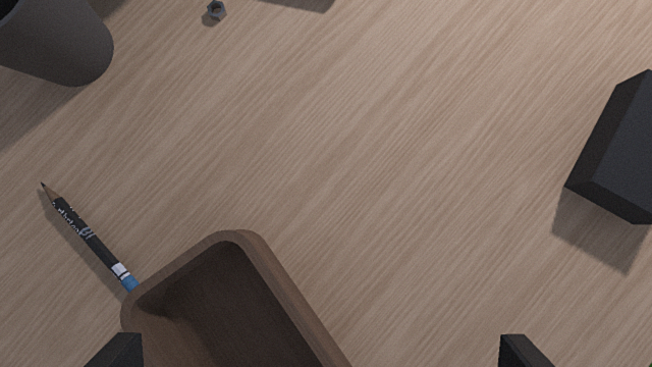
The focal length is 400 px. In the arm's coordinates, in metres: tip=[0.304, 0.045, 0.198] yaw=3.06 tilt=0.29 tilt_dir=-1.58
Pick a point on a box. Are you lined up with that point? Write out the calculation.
Box: pixel (619, 154)
Where the gripper would land: (326, 280)
Gap right in the image: about 0.195 m
Gap up in the image: about 0.088 m
Image right, in the arm's axes = (cos(yaw), sin(yaw)) = (cos(3.06), sin(3.06)) = (-0.997, 0.082)
Image up, in the arm's axes = (-sin(yaw), cos(yaw)) = (-0.082, -0.997)
Move = gap right * image right + gap up * image up = 0.195 * (-0.997, 0.082) + 0.088 * (-0.082, -0.997) = (-0.202, -0.072) m
Target = tip + move = (0.304, 0.045) + (-0.202, -0.072) = (0.102, -0.027) m
Length of the move = sqrt((-0.202)^2 + (-0.072)^2) = 0.214 m
Lined up (within 0.02 m)? 0.214 >= 0.02, so no
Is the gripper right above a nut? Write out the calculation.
Nut: pixel (214, 6)
Where the gripper would land: (326, 280)
Gap right in the image: about -0.089 m
Gap up in the image: about 0.209 m
Image right, in the arm's axes = (cos(yaw), sin(yaw)) = (cos(3.06), sin(3.06)) = (-0.997, 0.082)
Image up, in the arm's axes = (-sin(yaw), cos(yaw)) = (-0.082, -0.997)
Move = gap right * image right + gap up * image up = -0.089 * (-0.997, 0.082) + 0.209 * (-0.082, -0.997) = (0.072, -0.216) m
Target = tip + move = (0.304, 0.045) + (0.072, -0.216) = (0.376, -0.171) m
Length of the move = sqrt(0.072^2 + (-0.216)^2) = 0.228 m
Lined up (within 0.02 m)? 0.228 >= 0.02, so no
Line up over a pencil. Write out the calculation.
Pencil: pixel (92, 240)
Where the gripper would land: (326, 280)
Gap right in the image: about -0.170 m
Gap up in the image: about 0.028 m
Image right, in the arm's axes = (cos(yaw), sin(yaw)) = (cos(3.06), sin(3.06)) = (-0.997, 0.082)
Image up, in the arm's axes = (-sin(yaw), cos(yaw)) = (-0.082, -0.997)
Move = gap right * image right + gap up * image up = -0.170 * (-0.997, 0.082) + 0.028 * (-0.082, -0.997) = (0.167, -0.042) m
Target = tip + move = (0.304, 0.045) + (0.167, -0.042) = (0.471, 0.003) m
Length of the move = sqrt(0.167^2 + (-0.042)^2) = 0.172 m
Lined up before the move (within 0.02 m)? 0.172 >= 0.02, so no
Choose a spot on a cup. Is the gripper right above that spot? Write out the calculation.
Cup: pixel (54, 41)
Where the gripper would land: (326, 280)
Gap right in the image: about -0.169 m
Gap up in the image: about 0.151 m
Image right, in the arm's axes = (cos(yaw), sin(yaw)) = (cos(3.06), sin(3.06)) = (-0.997, 0.082)
Image up, in the arm's axes = (-sin(yaw), cos(yaw)) = (-0.082, -0.997)
Move = gap right * image right + gap up * image up = -0.169 * (-0.997, 0.082) + 0.151 * (-0.082, -0.997) = (0.156, -0.164) m
Target = tip + move = (0.304, 0.045) + (0.156, -0.164) = (0.460, -0.119) m
Length of the move = sqrt(0.156^2 + (-0.164)^2) = 0.226 m
Lined up (within 0.02 m)? 0.226 >= 0.02, so no
